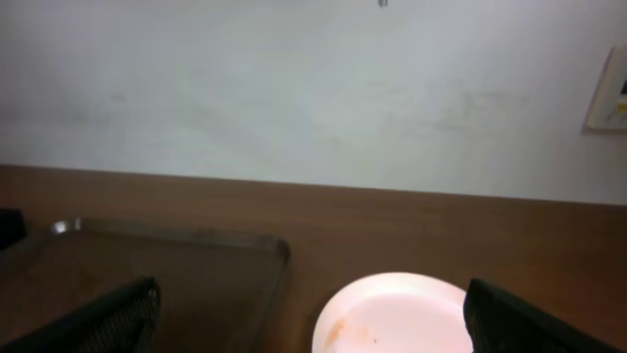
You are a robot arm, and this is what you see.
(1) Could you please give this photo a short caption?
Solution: Pale plate and dark tray on brown table
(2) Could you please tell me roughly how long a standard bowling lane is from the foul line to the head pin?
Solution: A standard bowling lane is about 18.3 metres (60 feet) from the foul line to the head pin.
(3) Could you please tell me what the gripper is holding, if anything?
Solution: Nothing
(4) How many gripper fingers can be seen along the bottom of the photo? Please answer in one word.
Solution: Two
(5) Depth to pixel (x=369, y=273), please.
Solution: 16.3 in or so.
